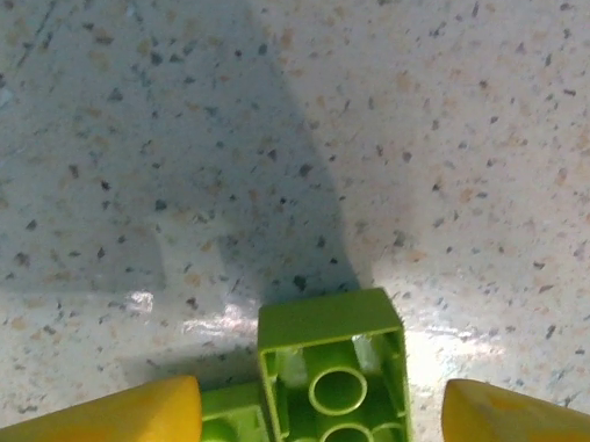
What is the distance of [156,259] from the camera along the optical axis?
11.1 cm

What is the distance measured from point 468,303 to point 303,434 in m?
0.06

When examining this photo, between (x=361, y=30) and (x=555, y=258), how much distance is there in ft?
0.25

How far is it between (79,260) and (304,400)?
6.6 cm

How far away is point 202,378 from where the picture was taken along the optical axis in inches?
4.79

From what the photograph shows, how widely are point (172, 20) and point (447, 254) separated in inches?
3.30

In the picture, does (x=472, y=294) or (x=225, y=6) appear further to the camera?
(x=472, y=294)

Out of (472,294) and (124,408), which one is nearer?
(124,408)

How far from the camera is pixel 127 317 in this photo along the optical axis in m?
0.12

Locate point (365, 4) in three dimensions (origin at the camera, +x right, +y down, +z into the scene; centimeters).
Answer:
(1.5, -4.6, 9.6)

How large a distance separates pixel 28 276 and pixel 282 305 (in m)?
0.06

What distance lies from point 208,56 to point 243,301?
58 millimetres

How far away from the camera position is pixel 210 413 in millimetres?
110

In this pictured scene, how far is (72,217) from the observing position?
0.351 ft

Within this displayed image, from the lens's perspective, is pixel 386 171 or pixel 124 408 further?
pixel 386 171

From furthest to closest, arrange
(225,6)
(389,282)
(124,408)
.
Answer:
(389,282) > (225,6) > (124,408)

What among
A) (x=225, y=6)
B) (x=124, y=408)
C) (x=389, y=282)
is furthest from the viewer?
(x=389, y=282)

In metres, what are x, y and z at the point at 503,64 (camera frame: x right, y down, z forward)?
(0.047, -0.035, 0.101)

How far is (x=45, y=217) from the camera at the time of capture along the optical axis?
0.11 meters

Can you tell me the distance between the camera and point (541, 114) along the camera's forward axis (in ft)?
0.34

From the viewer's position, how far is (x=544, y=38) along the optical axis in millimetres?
100

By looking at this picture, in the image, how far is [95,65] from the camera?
97 mm

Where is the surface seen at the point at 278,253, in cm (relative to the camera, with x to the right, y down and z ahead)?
(-0.4, 0.8, 11.2)
